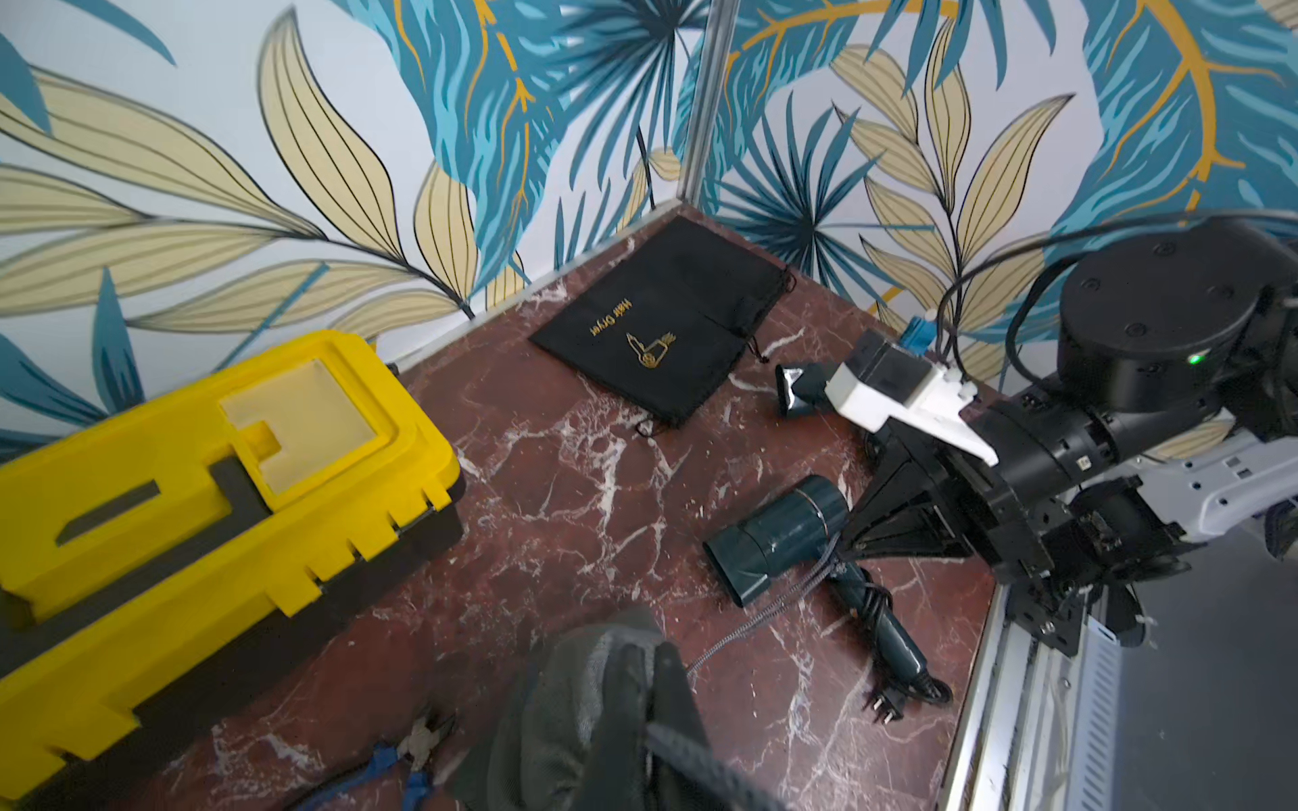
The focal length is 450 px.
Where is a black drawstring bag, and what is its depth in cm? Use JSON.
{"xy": [656, 333], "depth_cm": 68.1}
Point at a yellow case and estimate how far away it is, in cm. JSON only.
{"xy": [345, 454], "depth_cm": 32.2}
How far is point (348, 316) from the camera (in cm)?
52.5
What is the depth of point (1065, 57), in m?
0.538
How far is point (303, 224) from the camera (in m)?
0.440
